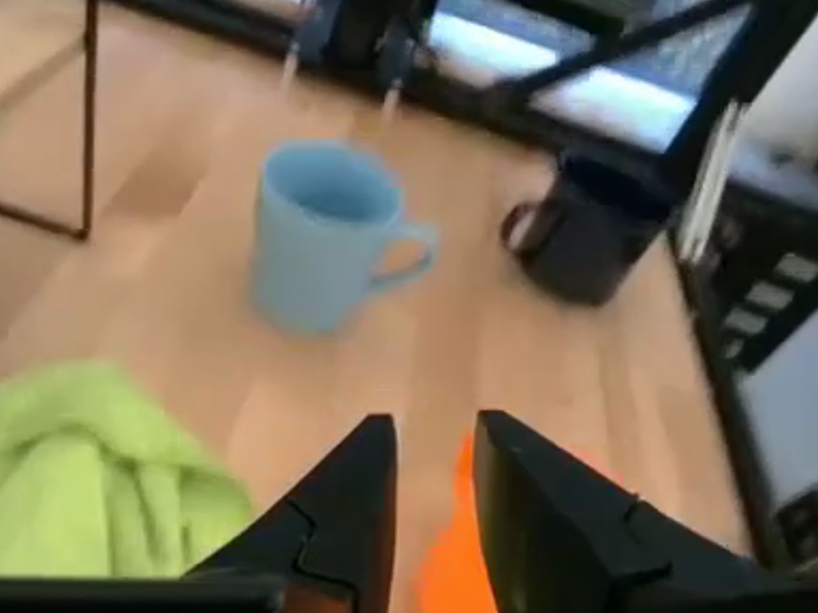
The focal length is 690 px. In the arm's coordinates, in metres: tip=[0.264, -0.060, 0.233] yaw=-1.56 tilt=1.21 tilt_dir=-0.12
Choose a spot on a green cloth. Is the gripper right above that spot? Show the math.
Green cloth: pixel (43, 479)
Where the gripper would land: below the image
Gap right in the image ≈ -0.088 m
Gap up in the image ≈ 0.111 m
Image right, in the arm's axes = (cos(yaw), sin(yaw)) = (cos(-1.56), sin(-1.56)) = (0.011, -1.000)
Image up, in the arm's axes = (-sin(yaw), cos(yaw)) = (1.000, 0.011)
Move = gap right × image right + gap up × image up = -0.088 × (0.011, -1.000) + 0.111 × (1.000, 0.011) = (0.110, 0.089) m
New position = tip + move = (0.264, -0.060) + (0.110, 0.089) = (0.374, 0.029) m
Distance to move = √(0.110² + 0.089²) = 0.141 m
Lined up (within 0.02 m)? 0.141 ≥ 0.02, so no
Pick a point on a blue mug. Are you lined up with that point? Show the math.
Blue mug: pixel (329, 270)
Where the gripper would land: below the image
Gap right in the image ≈ 0.026 m
Gap up in the image ≈ 0.257 m
Image right, in the arm's axes = (cos(yaw), sin(yaw)) = (cos(-1.56), sin(-1.56)) = (0.011, -1.000)
Image up, in the arm's axes = (-sin(yaw), cos(yaw)) = (1.000, 0.011)
Move = gap right × image right + gap up × image up = 0.026 × (0.011, -1.000) + 0.257 × (1.000, 0.011) = (0.257, -0.023) m
New position = tip + move = (0.264, -0.060) + (0.257, -0.023) = (0.521, -0.083) m
Distance to move = √(0.257² + (-0.023)²) = 0.258 m
Lined up (within 0.02 m)? 0.258 ≥ 0.02, so no
